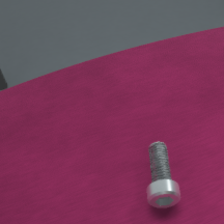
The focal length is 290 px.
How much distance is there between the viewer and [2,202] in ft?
0.778

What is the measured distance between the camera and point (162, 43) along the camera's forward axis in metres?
0.386

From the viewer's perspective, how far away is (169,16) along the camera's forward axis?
253.6cm

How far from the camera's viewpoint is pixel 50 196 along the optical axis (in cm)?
23.4

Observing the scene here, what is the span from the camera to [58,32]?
8.569 feet

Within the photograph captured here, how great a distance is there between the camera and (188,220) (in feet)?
0.647
